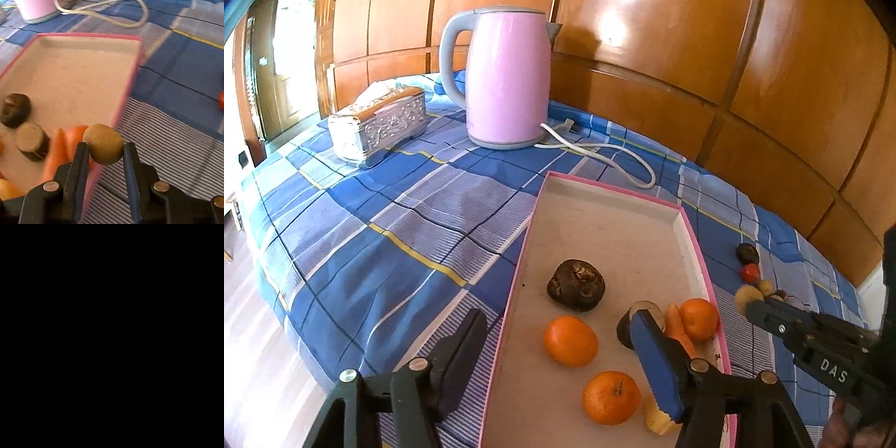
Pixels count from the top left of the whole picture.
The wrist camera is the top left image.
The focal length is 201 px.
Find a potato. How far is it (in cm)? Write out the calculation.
Location: (104, 144)
Edges: (95, 124), (115, 162)
Span in the image = sqrt((115 - 95)**2 + (162 - 124)**2) = 43 px
Physical span ~ 2.7 cm
Distance from the camera = focal length * physical span / span in the image = 201 * 2.7 / 43 = 12.6 cm
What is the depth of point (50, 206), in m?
0.07
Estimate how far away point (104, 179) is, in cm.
18.1
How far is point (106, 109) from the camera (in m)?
0.23
